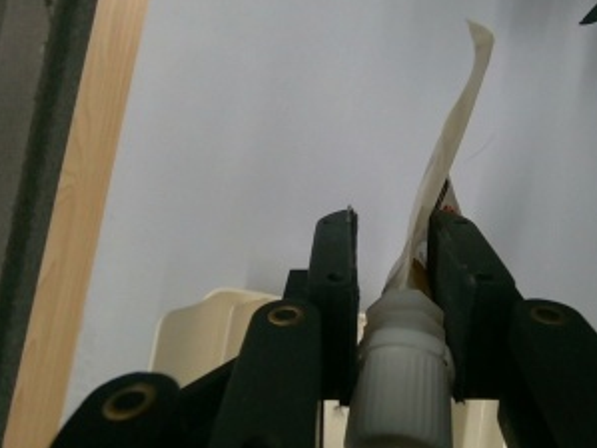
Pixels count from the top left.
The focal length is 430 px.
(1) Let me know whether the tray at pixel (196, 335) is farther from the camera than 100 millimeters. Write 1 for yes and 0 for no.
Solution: 1
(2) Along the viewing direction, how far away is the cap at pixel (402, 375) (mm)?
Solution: Around 76 millimeters.
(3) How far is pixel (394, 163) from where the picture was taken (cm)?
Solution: Around 34.0 centimeters.
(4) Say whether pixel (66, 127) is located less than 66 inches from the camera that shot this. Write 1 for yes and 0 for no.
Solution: 1
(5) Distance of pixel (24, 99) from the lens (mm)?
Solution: Around 1358 millimeters.
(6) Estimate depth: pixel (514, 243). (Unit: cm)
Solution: Around 30.3 centimeters.
